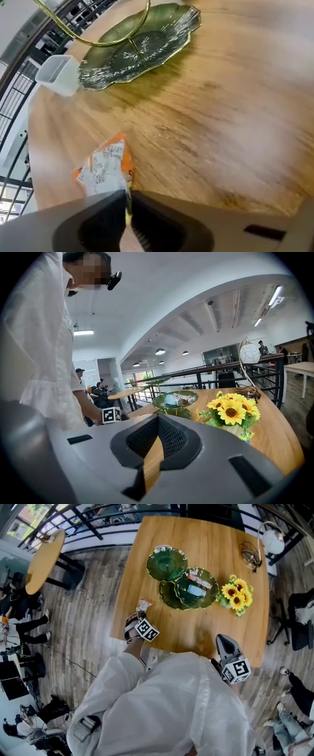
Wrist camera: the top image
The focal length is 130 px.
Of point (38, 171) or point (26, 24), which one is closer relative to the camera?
point (38, 171)

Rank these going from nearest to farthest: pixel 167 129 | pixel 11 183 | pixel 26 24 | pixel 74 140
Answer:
1. pixel 167 129
2. pixel 74 140
3. pixel 11 183
4. pixel 26 24

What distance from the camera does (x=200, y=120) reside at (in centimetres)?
14.2

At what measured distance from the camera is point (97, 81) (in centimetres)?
19.1

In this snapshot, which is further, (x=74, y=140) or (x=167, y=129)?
(x=74, y=140)

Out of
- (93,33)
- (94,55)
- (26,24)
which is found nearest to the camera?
(94,55)

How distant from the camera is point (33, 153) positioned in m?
0.25

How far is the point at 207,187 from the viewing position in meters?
0.11

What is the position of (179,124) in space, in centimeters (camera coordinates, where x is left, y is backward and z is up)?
(-2.5, -14.8, 0.1)

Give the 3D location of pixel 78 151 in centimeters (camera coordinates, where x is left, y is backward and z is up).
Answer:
(12.9, -18.8, -4.4)

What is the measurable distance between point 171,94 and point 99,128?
0.12 metres

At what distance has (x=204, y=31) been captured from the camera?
0.648ft

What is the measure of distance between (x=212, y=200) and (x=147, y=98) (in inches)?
5.68

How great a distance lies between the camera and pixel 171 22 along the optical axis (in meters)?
0.21

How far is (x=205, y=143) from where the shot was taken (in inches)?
5.14

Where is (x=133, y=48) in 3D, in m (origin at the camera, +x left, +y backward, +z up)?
(0.040, -0.229, 0.152)

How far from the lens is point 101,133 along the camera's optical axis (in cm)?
18.5

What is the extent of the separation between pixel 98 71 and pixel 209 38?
0.663 ft

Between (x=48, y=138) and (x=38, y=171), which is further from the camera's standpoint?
(x=48, y=138)

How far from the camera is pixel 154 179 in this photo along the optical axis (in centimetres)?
13.2

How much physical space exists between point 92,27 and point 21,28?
18.459ft

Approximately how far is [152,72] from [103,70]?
10.0 cm

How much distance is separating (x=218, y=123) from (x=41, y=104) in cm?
57.1
